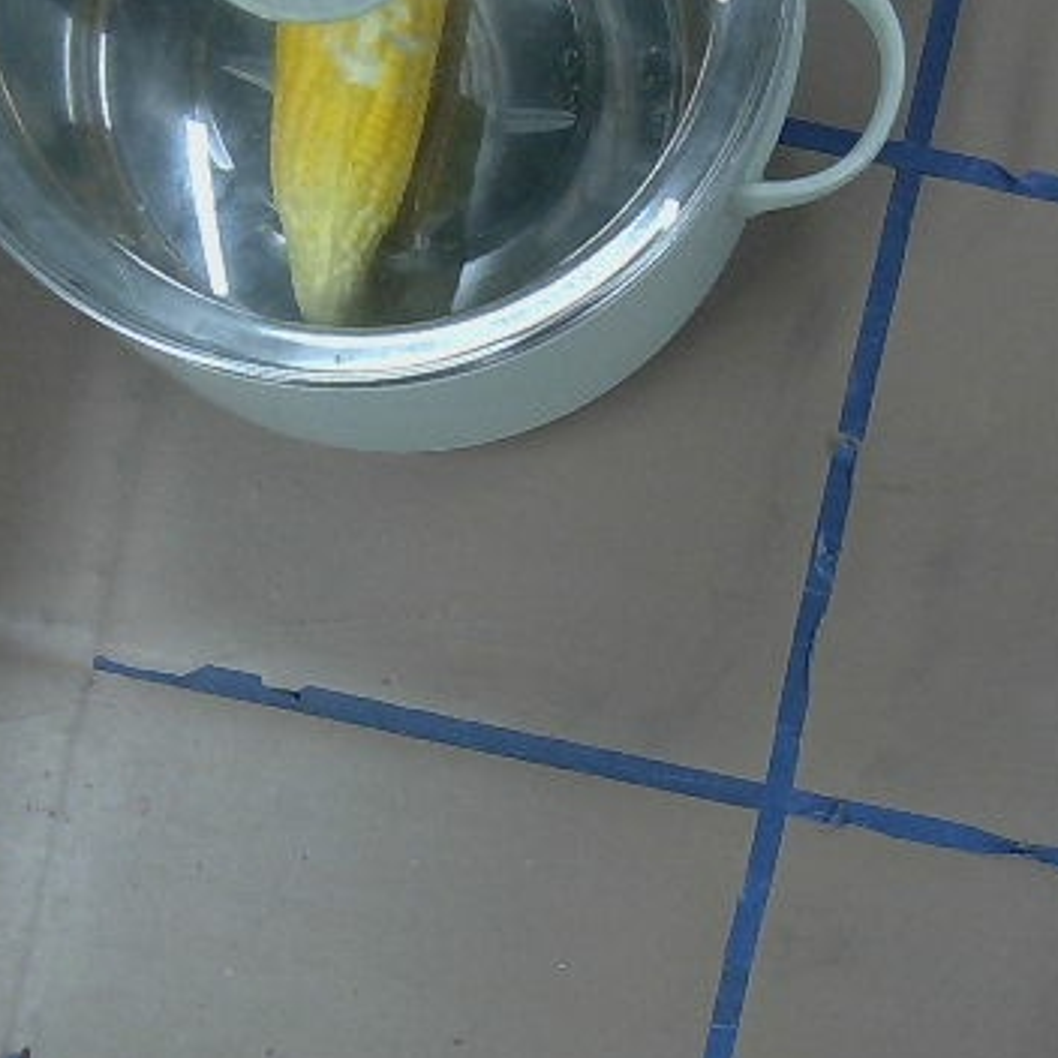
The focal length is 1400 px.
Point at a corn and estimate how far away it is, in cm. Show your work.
Location: (356, 76)
Edge pixels: (275, 93), (423, 119)
Span in pixels = √((423 − 275)² + (119 − 93)²) = 150 px
Real span ≈ 4.3 cm
Distance = focal length × real span ÷ span in pixels = 1400 × 4.3 ÷ 150 = 40.1 cm
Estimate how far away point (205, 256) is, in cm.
45.4
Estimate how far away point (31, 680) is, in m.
0.503
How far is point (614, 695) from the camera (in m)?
0.507
